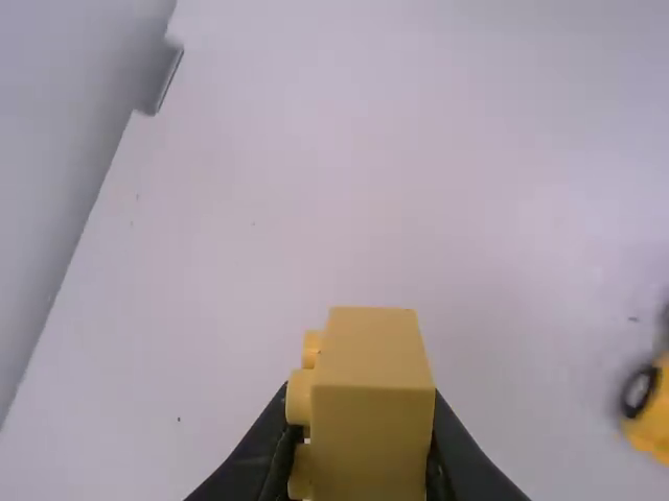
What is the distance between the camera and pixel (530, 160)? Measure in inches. Roughly 9.0 inches.
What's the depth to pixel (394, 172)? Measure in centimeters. Roughly 25.9 centimeters.
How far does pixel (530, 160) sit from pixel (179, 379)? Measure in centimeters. Roughly 28.7 centimeters.
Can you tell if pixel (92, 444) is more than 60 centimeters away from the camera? No.
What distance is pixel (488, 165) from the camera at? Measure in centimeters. Roughly 23.8 centimeters.
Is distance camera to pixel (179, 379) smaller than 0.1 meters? No.
